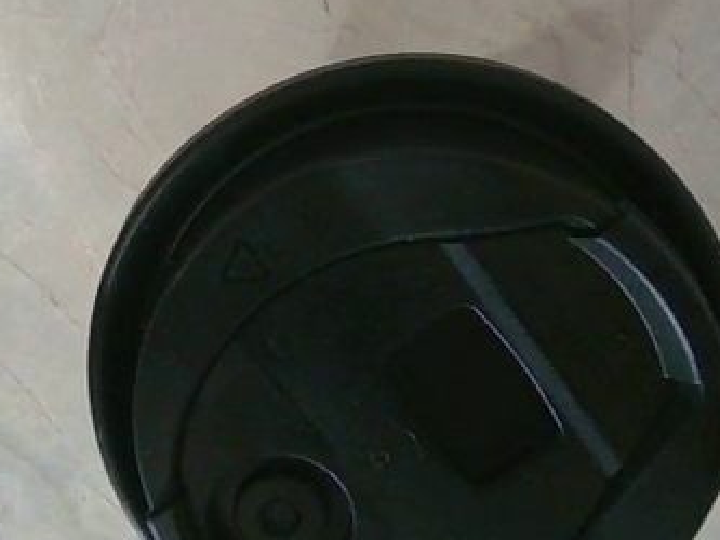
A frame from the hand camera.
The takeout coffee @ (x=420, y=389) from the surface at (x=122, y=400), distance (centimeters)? Taking depth into account, the takeout coffee @ (x=420, y=389) and the surface at (x=122, y=400) are 3.8 centimeters apart.
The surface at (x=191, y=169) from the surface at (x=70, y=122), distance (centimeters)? Taking depth into account, the surface at (x=191, y=169) and the surface at (x=70, y=122) are 12.2 centimeters apart.
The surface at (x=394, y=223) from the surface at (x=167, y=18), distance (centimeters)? Taking depth into account, the surface at (x=394, y=223) and the surface at (x=167, y=18) are 13.3 centimeters apart.
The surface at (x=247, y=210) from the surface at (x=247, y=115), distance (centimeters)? Taking depth into account, the surface at (x=247, y=210) and the surface at (x=247, y=115) are 1.6 centimeters apart.
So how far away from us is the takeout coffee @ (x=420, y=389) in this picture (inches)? Relative to the camera, the takeout coffee @ (x=420, y=389) sits at a depth of 4.1 inches.
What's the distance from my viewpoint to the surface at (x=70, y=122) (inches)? The camera sees the surface at (x=70, y=122) at a depth of 8.4 inches.
